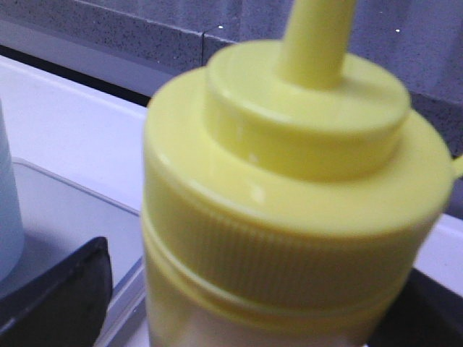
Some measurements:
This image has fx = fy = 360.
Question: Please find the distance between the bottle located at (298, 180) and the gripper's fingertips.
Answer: 7cm

